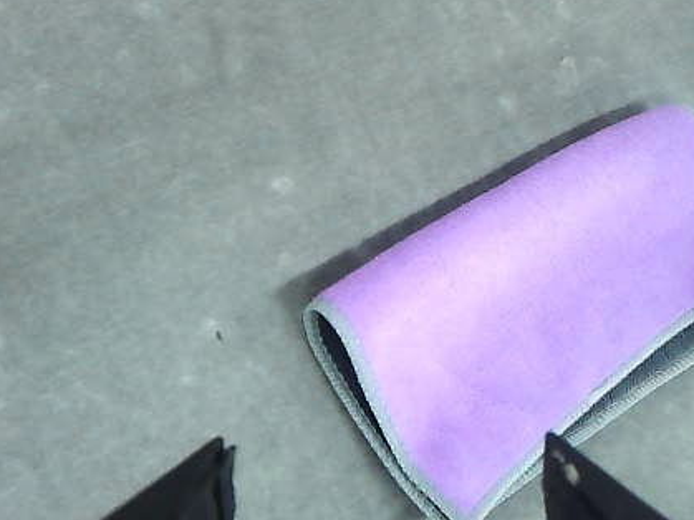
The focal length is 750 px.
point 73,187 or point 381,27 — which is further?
point 381,27

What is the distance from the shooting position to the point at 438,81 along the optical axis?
36.7 cm

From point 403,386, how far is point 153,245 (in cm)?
11.7

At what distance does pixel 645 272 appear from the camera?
38.1cm

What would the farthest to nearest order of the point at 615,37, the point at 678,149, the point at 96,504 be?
1. the point at 615,37
2. the point at 678,149
3. the point at 96,504

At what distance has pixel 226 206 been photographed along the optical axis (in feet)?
1.043

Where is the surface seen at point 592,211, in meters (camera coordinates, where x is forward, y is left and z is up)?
(0.367, -0.121, 0.024)

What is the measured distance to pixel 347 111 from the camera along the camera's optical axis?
34.6cm

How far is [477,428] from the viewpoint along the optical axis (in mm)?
328

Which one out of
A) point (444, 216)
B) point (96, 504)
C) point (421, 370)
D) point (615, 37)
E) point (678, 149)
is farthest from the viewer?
point (615, 37)

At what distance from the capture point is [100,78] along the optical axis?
0.309 m

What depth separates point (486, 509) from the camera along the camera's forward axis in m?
0.314

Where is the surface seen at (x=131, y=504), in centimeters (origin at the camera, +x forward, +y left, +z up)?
(10.2, 2.9, -3.3)

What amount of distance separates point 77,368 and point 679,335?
293 mm

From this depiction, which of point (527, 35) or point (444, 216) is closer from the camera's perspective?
point (444, 216)

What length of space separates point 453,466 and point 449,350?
0.163 feet

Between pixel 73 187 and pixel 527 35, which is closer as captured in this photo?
pixel 73 187

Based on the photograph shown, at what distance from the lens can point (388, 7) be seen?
1.194 ft

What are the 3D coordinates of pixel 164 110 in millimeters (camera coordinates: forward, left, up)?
(316, 75, 61)

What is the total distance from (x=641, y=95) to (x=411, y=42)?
0.143 m

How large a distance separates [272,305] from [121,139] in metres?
0.089

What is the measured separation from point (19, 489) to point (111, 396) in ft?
0.143

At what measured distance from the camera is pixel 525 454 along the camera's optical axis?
0.333 meters
